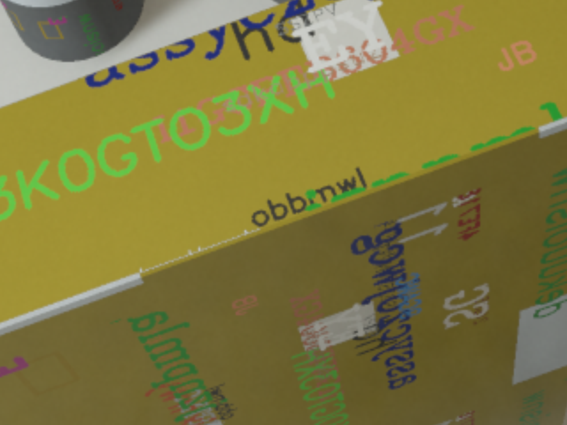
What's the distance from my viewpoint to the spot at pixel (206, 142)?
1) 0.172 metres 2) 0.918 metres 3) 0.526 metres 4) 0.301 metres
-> 4) 0.301 metres
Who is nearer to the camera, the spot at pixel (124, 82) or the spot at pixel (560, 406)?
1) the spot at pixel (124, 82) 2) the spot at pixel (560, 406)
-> 1) the spot at pixel (124, 82)
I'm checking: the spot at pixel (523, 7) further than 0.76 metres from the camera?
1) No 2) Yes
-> 1) No
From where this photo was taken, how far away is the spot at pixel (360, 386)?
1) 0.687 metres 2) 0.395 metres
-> 2) 0.395 metres
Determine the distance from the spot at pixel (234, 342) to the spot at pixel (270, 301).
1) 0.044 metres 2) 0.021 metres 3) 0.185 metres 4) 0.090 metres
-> 2) 0.021 metres
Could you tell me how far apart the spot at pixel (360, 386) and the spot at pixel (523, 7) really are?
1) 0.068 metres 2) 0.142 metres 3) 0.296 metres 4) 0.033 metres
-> 2) 0.142 metres
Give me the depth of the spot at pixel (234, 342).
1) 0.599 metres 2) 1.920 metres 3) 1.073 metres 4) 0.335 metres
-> 4) 0.335 metres
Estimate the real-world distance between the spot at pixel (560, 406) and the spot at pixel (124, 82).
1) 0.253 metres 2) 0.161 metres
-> 1) 0.253 metres
